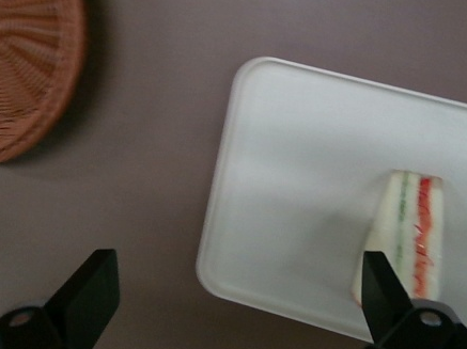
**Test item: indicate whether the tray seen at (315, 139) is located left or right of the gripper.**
Right.

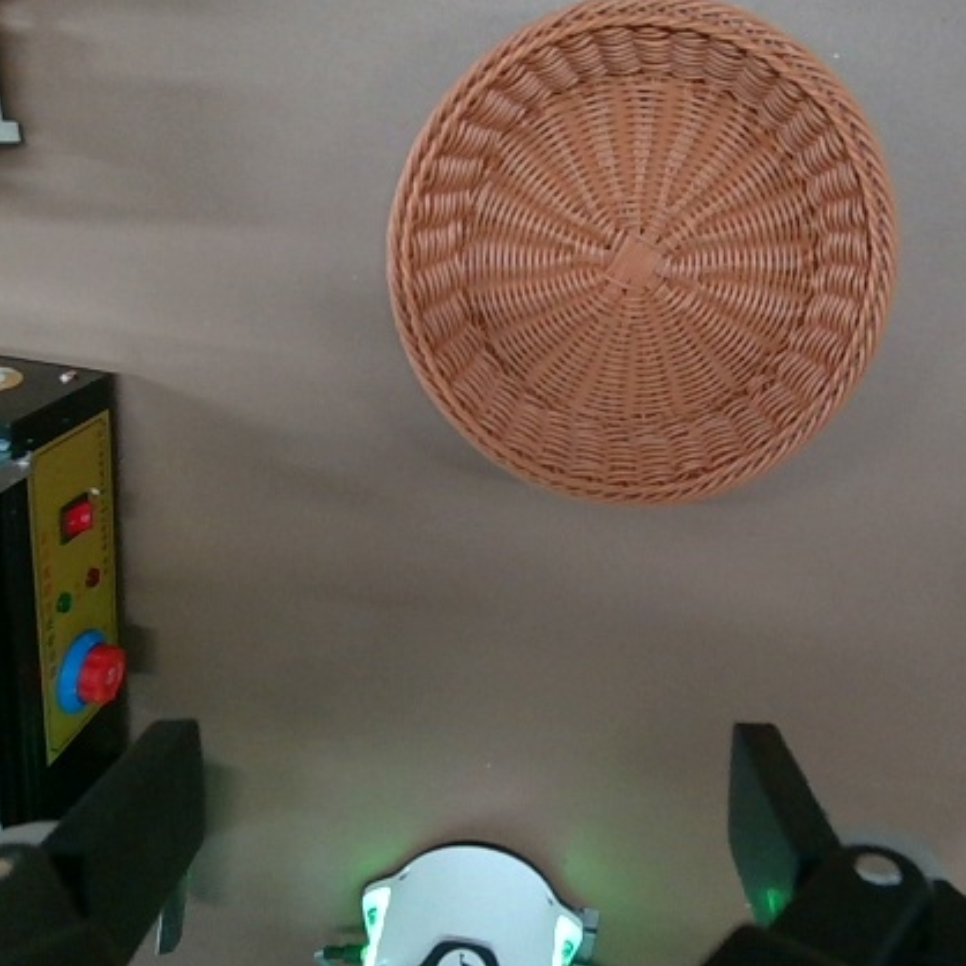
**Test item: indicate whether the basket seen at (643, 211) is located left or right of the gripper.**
Right.

